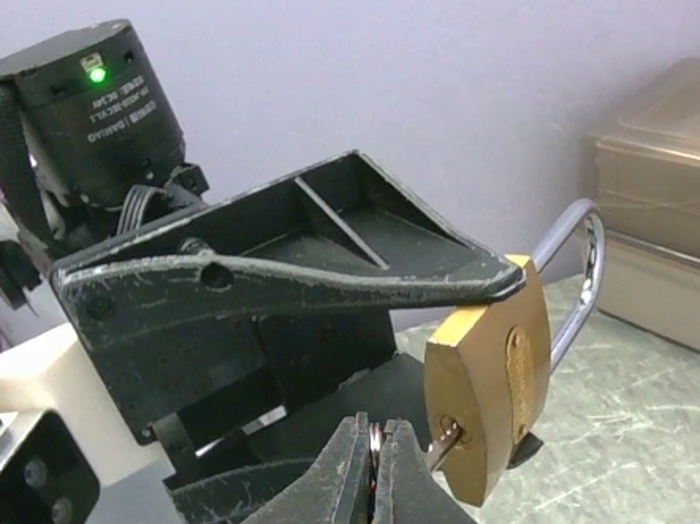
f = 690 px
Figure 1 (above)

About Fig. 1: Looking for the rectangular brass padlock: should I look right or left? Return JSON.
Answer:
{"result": "right"}
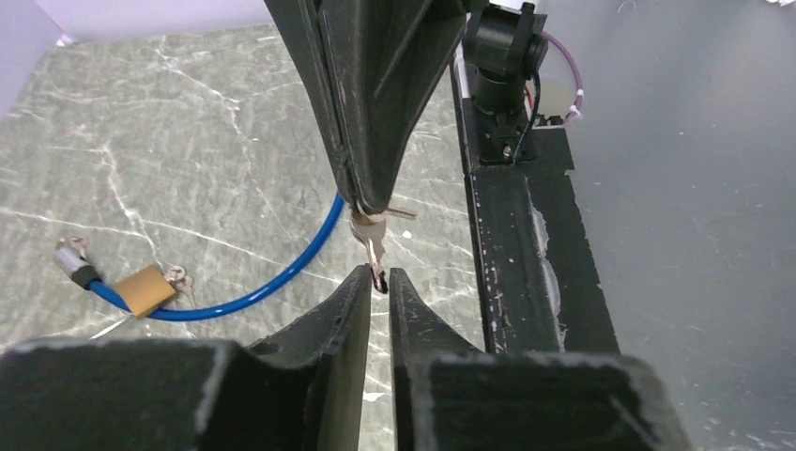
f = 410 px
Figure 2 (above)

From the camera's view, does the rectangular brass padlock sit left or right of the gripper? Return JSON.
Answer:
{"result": "left"}
